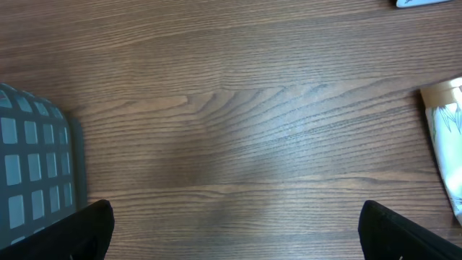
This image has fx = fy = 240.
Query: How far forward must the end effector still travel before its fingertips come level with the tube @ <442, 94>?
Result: 0.195m
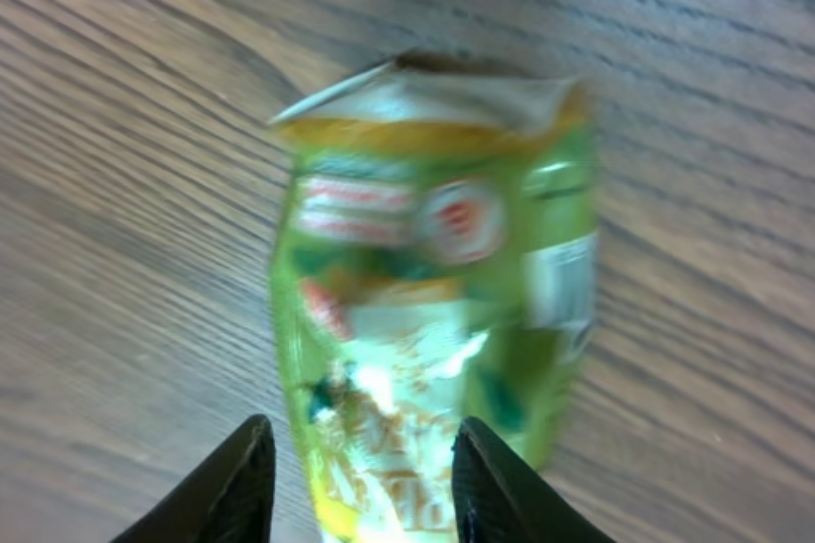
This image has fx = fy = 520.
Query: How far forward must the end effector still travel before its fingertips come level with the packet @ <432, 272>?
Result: 0.026m
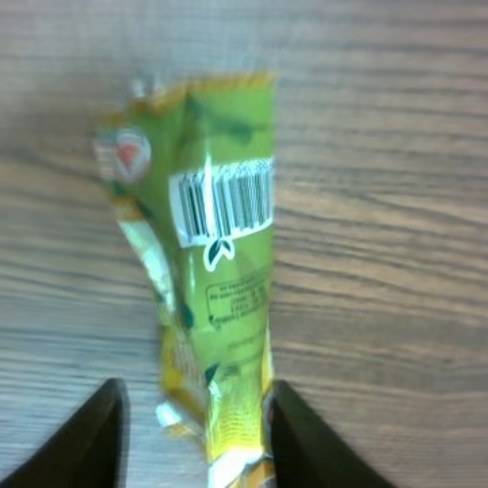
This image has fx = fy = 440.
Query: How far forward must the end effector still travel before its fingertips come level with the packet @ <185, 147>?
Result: 0.031m
